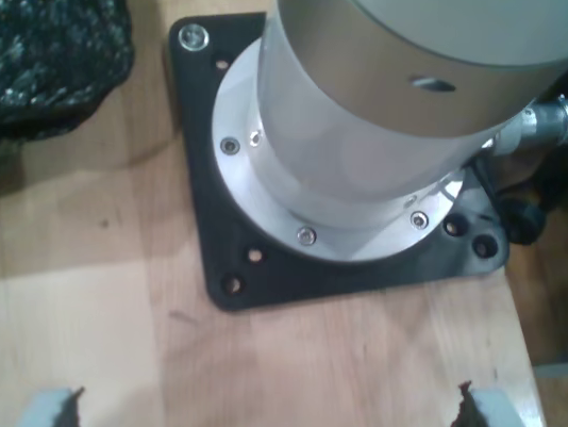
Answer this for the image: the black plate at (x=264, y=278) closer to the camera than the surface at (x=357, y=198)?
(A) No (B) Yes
A

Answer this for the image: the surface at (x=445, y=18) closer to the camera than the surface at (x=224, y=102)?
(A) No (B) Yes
B

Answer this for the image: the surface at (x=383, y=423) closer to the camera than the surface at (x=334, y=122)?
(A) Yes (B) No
B

